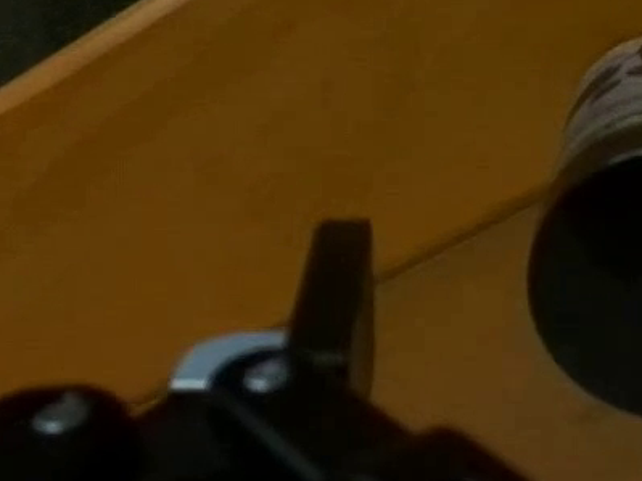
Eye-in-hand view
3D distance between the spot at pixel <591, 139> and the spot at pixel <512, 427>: 12.1 centimeters
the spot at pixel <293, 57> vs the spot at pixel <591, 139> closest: the spot at pixel <591, 139>
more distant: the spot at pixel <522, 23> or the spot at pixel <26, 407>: the spot at pixel <522, 23>
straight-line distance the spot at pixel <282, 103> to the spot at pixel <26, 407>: 17.8 centimeters
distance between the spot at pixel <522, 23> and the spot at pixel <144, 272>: 11.7 centimeters
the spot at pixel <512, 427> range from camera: 29.1 centimeters
